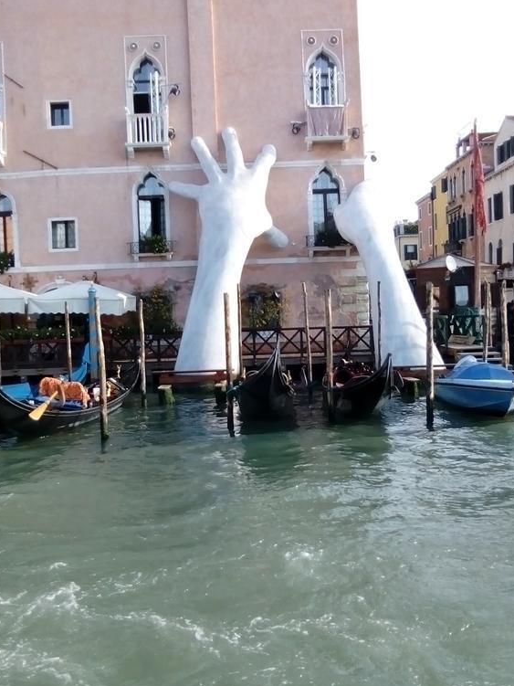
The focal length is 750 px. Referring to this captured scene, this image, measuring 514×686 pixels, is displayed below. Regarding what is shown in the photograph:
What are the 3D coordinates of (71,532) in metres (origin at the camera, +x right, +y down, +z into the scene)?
(-1.52, 1.55, 6.12)

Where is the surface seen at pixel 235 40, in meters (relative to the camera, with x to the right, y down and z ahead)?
(-0.46, -6.28, 15.48)

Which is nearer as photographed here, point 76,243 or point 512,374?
point 512,374

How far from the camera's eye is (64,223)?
15.5 metres

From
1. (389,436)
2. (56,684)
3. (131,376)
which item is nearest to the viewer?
(56,684)

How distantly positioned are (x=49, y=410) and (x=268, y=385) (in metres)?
2.89

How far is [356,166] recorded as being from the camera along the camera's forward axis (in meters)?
15.6

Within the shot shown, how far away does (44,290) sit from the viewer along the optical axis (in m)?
15.3

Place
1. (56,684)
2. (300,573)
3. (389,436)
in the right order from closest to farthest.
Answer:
(56,684) → (300,573) → (389,436)

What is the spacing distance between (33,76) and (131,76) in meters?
2.02

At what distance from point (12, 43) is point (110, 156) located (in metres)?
3.09

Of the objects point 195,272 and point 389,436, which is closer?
point 389,436

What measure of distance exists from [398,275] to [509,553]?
8.49 metres

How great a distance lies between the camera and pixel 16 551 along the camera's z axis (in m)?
5.68

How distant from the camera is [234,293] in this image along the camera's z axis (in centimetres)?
1358

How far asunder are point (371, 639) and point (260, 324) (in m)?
11.1

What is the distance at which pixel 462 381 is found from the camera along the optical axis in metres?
11.0

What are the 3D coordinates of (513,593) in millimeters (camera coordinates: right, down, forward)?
(1611, 1572, 4754)

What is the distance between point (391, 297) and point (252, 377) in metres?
4.11

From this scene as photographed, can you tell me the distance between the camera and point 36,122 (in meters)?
15.4

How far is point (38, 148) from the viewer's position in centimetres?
1539

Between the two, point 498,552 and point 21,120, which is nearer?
point 498,552

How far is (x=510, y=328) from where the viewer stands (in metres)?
15.6
